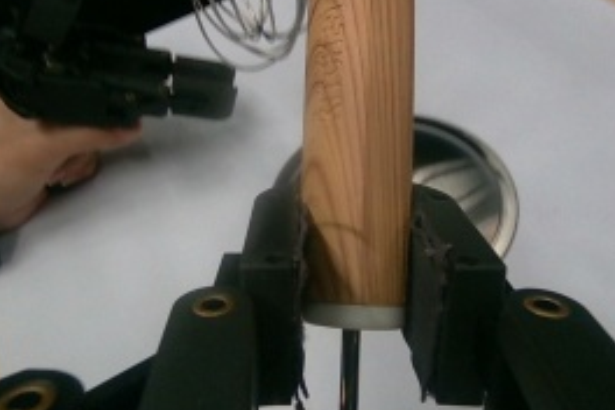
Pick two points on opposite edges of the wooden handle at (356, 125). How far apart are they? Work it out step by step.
True size ≈ 2.1 cm
Opposite edges: (307, 125), (412, 127)
Size in pixels = √((412 − 307)² + (127 − 125)²) = 105 px
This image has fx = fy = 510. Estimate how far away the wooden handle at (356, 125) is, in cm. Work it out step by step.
Distance = focal length × true size ÷ size in pixels = 510 × 2.1 ÷ 105 = 10.2 cm
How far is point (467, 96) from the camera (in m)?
0.35
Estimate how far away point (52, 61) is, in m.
0.28
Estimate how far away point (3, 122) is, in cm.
29.5
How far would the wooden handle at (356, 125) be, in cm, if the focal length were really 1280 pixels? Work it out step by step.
Distance = focal length × true size ÷ size in pixels = 1280 × 2.1 ÷ 105 = 25.6 cm
